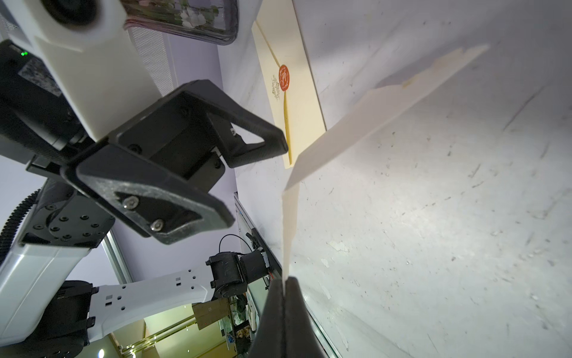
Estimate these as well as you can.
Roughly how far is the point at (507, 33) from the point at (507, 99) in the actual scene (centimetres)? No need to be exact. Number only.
3
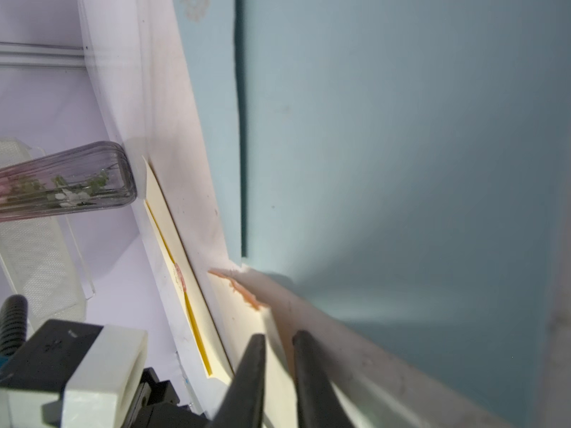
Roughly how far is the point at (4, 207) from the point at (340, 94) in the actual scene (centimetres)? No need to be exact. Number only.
46
